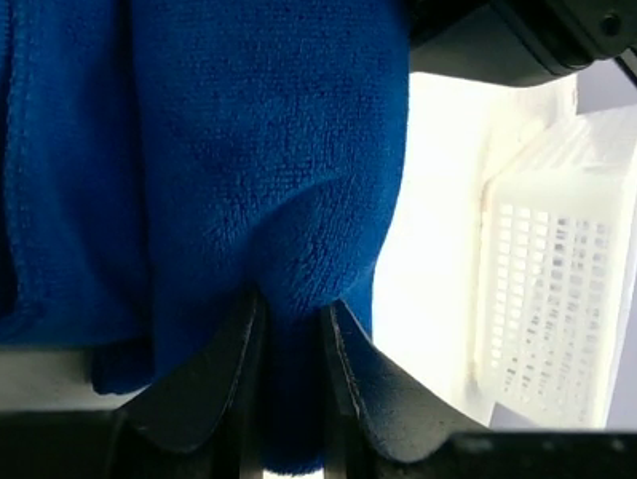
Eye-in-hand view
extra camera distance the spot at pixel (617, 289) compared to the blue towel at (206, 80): 304 mm
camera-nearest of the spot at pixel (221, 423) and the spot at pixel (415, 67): The spot at pixel (221, 423)
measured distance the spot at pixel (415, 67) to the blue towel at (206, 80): 63 mm
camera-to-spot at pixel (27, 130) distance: 115 mm
